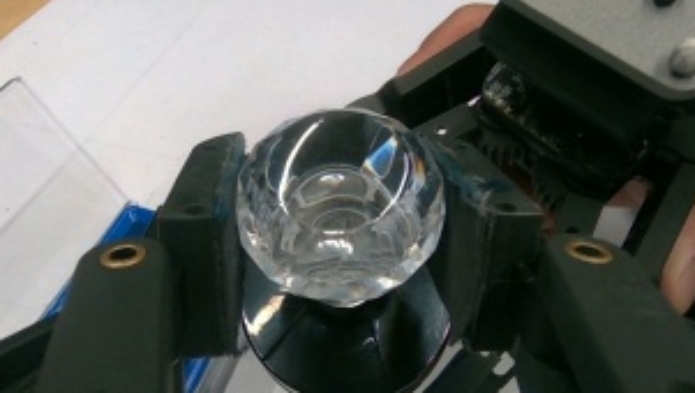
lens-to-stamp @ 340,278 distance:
84 millimetres
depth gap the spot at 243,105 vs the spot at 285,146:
255 millimetres
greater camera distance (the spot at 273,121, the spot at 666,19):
the spot at 273,121
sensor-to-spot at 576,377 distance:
65 millimetres
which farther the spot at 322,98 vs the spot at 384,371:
the spot at 322,98
